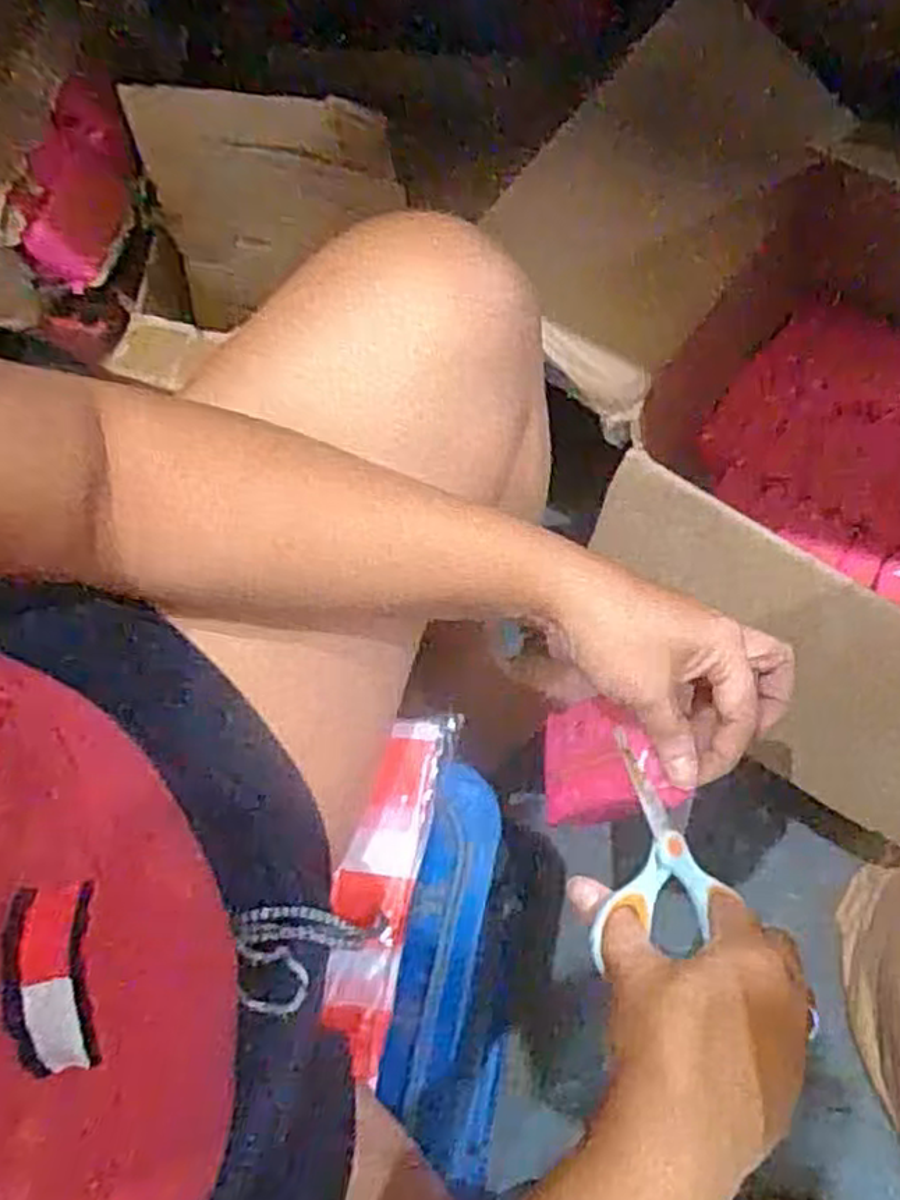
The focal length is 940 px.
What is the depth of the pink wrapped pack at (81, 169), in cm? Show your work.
Edge pixels: (117, 94), (40, 284)
Actual size: about 16.2 cm
Size in the image = sqrt((117 - 40)^2 + (284 - 94)^2) = 205 px
Distance = focal length * actual size / size in the image = 940 * 16.2 / 205 = 74.3 cm
